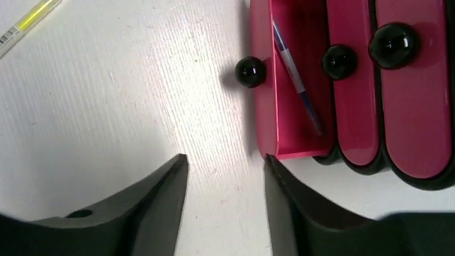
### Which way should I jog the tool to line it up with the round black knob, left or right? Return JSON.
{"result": "right"}

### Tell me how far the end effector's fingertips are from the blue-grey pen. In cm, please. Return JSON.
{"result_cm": 19.1}

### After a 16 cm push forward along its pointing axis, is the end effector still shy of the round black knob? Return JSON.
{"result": false}

